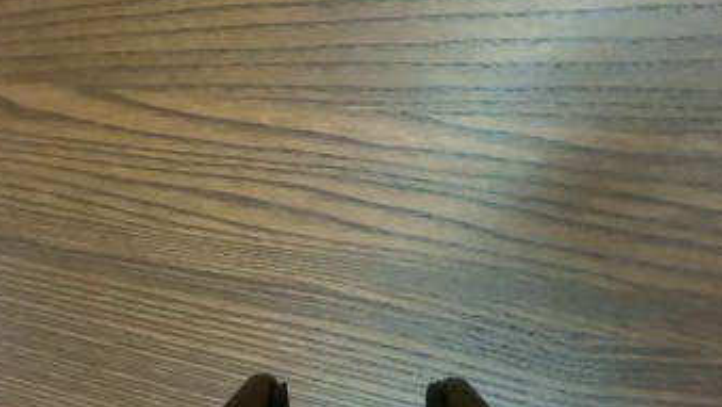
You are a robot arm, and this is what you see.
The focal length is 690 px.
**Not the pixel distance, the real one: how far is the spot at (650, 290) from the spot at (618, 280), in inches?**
0.4 in.

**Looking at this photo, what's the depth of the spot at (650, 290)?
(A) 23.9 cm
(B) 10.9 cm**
A

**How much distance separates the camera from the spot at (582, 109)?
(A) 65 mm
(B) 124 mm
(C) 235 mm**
C

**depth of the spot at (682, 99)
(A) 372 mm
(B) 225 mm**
B

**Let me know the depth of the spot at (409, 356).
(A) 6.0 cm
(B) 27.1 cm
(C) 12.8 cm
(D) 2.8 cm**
B

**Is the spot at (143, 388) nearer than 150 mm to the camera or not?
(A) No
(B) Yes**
A

